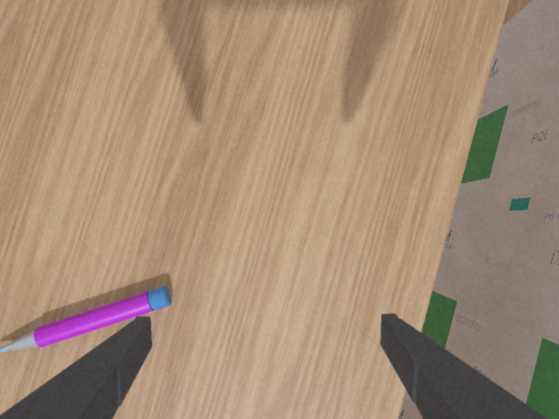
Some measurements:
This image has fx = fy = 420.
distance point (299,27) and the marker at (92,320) Close to 24.3 centimeters.
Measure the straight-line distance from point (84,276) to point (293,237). Around 14.6 centimeters, point to point.
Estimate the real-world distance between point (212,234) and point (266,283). About 5.0 centimeters, straight-line.
